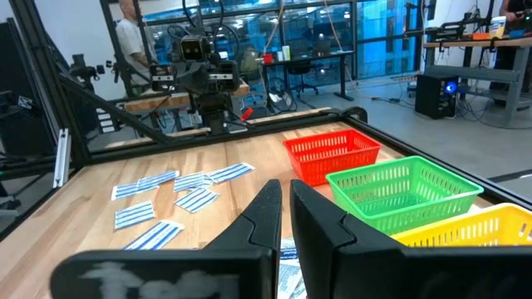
On which side of the blue-striped packet at pixel <200, 196>, right or left as the camera sees it, should a brace go so it doesn't tip when the gripper pulls it sideways?
[A] right [B] left
A
If a tag for the gripper must sit beside it facing the striped packet at pixel <139, 213>, should it go on the gripper's right or left side?
[A] right [B] left
B
